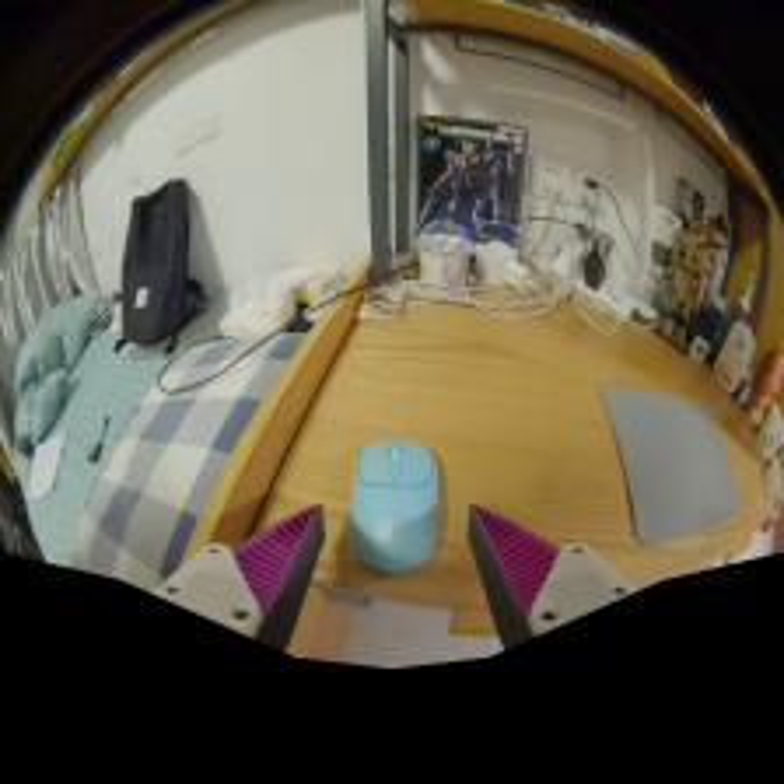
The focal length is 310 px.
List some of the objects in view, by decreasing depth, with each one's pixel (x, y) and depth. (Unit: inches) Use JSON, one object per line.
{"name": "black backpack", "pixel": [159, 292], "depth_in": 24.2}
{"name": "white charger", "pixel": [491, 257], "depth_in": 18.5}
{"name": "white power strip", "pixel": [586, 295], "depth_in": 18.4}
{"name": "white cable", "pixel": [425, 292], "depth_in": 17.8}
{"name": "model kit box", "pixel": [470, 169], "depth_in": 16.4}
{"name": "light blue computer mouse", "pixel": [397, 509], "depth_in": 7.8}

